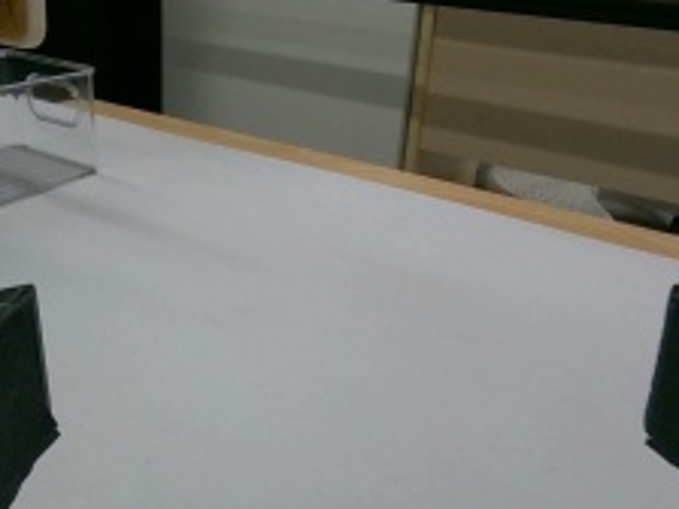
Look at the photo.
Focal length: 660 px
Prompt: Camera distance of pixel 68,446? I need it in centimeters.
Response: It's roughly 22.4 centimeters from the lens.

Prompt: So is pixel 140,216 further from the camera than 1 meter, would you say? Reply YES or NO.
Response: NO

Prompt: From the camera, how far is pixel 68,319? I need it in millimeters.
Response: Depth: 295 millimeters.

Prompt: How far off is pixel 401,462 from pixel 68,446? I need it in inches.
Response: roughly 4.6 inches

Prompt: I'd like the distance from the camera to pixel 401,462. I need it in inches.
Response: I'd say 9.2 inches.

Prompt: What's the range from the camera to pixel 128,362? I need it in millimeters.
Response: I'd say 271 millimeters.

